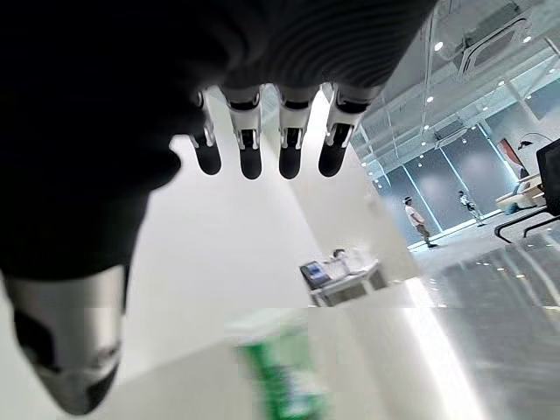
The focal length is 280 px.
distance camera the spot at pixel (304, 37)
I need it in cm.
6.6 centimeters.
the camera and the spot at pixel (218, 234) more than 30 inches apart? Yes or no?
Yes.
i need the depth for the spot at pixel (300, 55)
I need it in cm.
7.0 centimeters.
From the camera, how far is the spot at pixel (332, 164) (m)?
0.185 meters.
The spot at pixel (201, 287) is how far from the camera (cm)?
77.2 centimeters.
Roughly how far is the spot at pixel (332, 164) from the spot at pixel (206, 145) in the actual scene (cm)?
8.4 centimeters.
